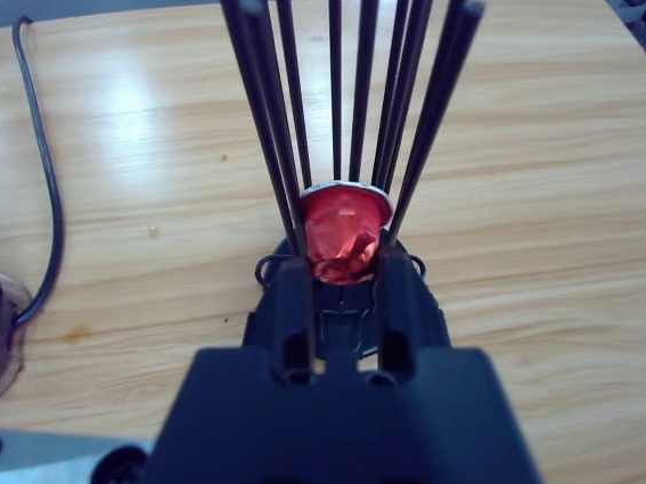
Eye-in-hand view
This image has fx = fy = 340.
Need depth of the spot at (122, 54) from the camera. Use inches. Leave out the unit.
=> 14.6
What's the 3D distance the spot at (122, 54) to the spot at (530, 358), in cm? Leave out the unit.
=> 46.9
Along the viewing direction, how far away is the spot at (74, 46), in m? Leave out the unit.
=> 0.377
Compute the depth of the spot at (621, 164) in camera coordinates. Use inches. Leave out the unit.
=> 12.1
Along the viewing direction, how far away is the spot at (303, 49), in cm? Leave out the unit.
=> 37.2
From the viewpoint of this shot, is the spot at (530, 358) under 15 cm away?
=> no
